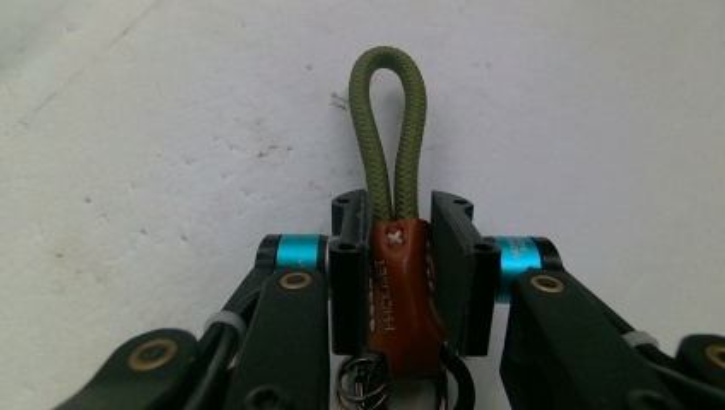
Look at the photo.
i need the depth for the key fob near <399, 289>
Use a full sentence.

The z-distance from the camera to the key fob near <399, 289> is 88 millimeters.

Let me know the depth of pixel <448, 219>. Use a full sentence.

Measured from the camera, pixel <448, 219> is 85 millimeters away.

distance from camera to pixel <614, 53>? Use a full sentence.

Pixel <614, 53> is at a depth of 148 millimeters.

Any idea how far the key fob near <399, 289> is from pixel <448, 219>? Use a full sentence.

The 3D distance between the key fob near <399, 289> and pixel <448, 219> comes to 20 millimeters.

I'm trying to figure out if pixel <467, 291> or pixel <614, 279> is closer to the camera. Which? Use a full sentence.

In the comparison between pixel <467, 291> and pixel <614, 279>, the closer to the camera is pixel <467, 291>.

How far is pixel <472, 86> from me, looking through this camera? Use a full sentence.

The distance from the camera to pixel <472, 86> comes out to 143 millimeters.

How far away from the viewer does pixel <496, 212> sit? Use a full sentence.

Pixel <496, 212> lies at roughly 124 millimeters from the camera.

